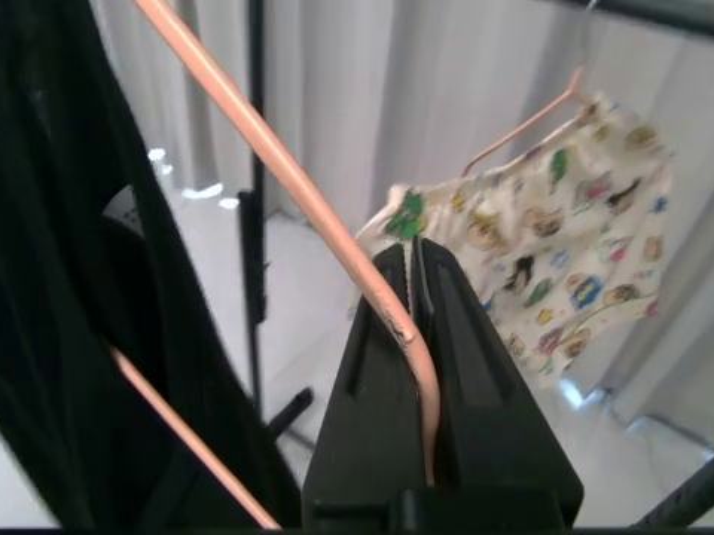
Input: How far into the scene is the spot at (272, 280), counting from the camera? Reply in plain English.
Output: Approximately 1.68 m.
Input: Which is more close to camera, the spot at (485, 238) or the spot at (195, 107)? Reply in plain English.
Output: The spot at (485, 238) is nearer.
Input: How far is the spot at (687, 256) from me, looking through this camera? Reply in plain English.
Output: The camera is 1.04 m from the spot at (687, 256).
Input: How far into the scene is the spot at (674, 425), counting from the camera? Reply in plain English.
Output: 1.34 m, roughly.
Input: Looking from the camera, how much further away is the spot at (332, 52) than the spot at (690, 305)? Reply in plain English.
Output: I'd say 0.34 m.
